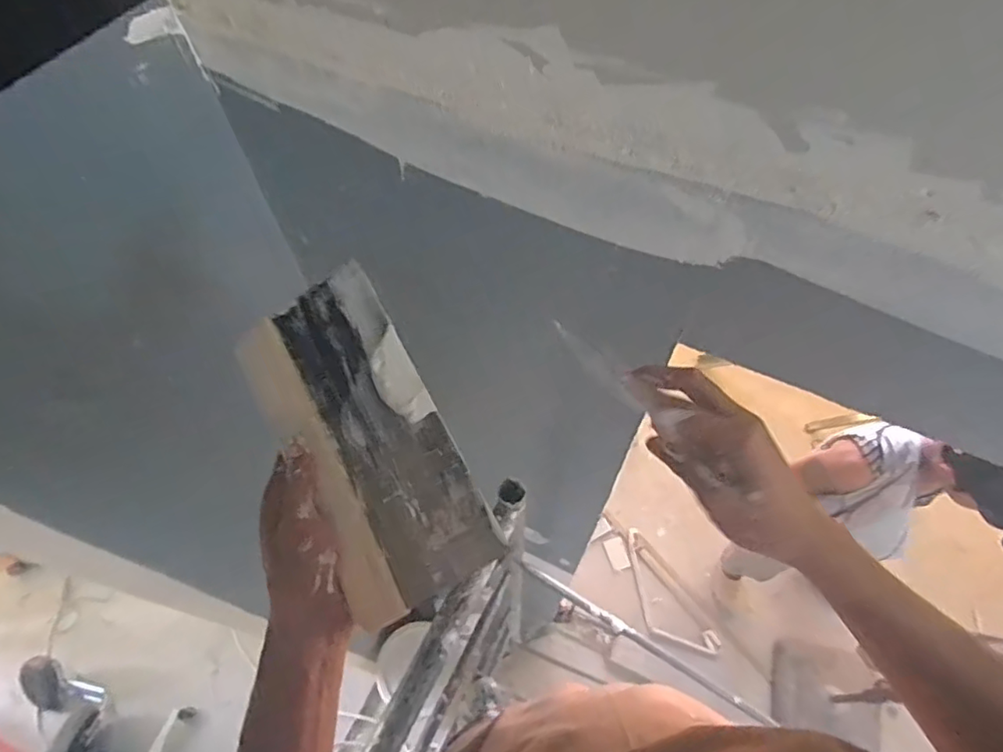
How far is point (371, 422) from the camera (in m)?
0.404
